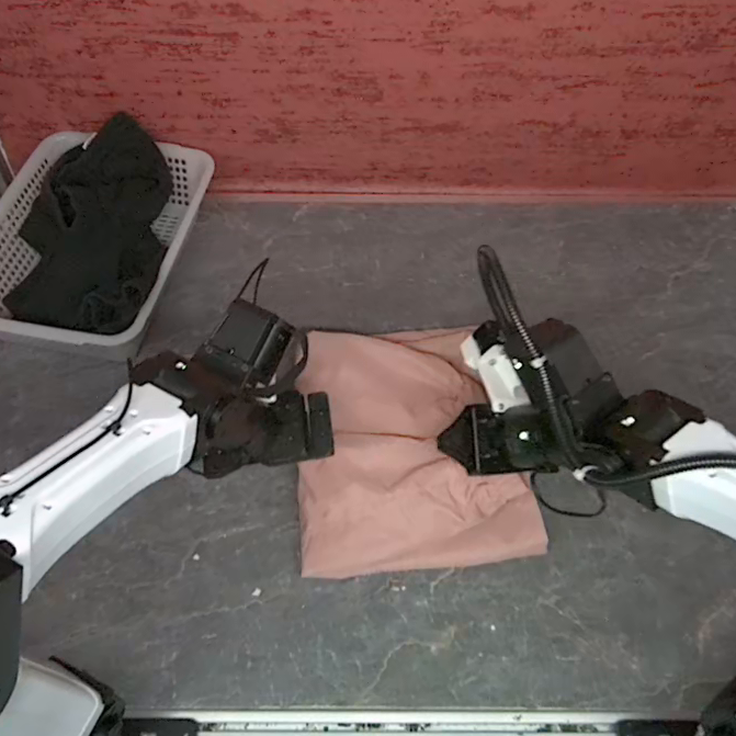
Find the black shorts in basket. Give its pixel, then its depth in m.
(113, 184), 1.130 m
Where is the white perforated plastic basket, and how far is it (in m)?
(188, 169), 1.167 m
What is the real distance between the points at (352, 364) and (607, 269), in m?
0.429
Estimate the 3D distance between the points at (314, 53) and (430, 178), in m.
0.293
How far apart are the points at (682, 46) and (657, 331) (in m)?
0.384
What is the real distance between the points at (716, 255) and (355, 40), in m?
0.621
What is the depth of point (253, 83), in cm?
110.4
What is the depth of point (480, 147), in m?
1.190
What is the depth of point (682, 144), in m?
1.189
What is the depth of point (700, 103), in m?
1.132
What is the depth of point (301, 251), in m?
1.173
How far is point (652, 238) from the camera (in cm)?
121.1
